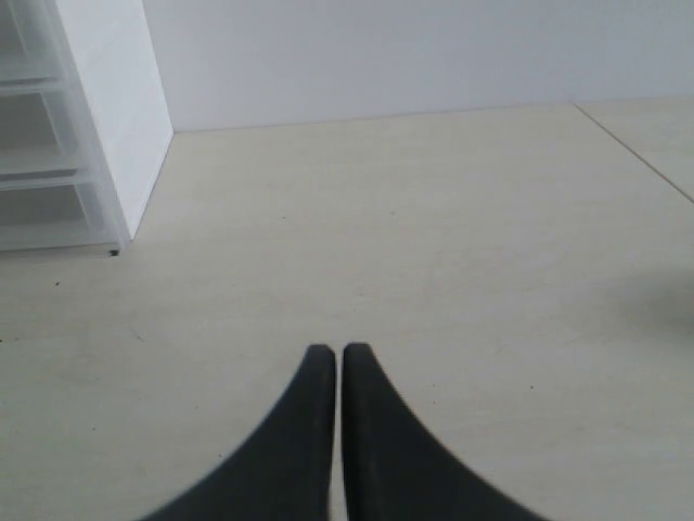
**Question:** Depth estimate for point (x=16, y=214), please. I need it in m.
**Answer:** I'd estimate 0.449 metres.

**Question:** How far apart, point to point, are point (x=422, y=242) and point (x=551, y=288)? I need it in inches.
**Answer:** They're about 4.3 inches apart.

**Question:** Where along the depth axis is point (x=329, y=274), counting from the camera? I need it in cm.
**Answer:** About 42.9 centimetres from the camera.

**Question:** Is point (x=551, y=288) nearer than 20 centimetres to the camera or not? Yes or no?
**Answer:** No.

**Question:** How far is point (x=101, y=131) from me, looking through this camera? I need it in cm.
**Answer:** It's about 42.2 centimetres away.

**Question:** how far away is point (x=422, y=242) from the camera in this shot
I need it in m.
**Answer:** About 0.459 metres from the camera.

